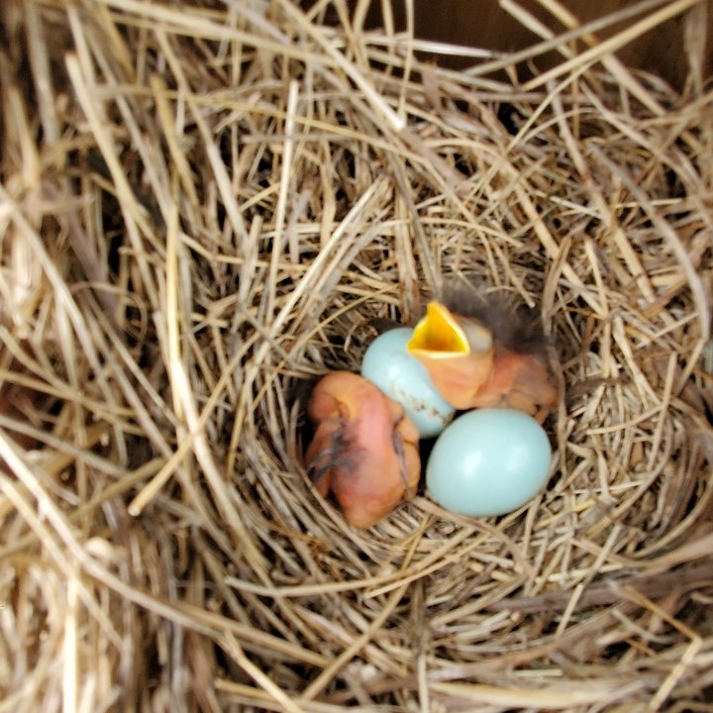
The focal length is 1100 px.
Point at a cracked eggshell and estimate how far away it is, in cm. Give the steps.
Pixel: (406, 381)
Endpoints: (375, 339), (442, 430)
Size in the image = sqrt((442 - 375)**2 + (430 - 339)**2) = 113 px
True size ~ 1.9 cm
Depth = focal length * true size / size in the image = 1100 * 1.9 / 113 = 18.5 cm
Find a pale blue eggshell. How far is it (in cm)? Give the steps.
Pixel: (488, 462)
Endpoints: (428, 487), (548, 439)
Size in the image = sqrt((548 - 428)**2 + (487 - 439)**2) = 129 px
True size ~ 2.0 cm
Depth = focal length * true size / size in the image = 1100 * 2.0 / 129 = 17.1 cm
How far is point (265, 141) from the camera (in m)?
0.168
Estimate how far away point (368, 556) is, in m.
0.181
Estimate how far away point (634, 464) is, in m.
0.179
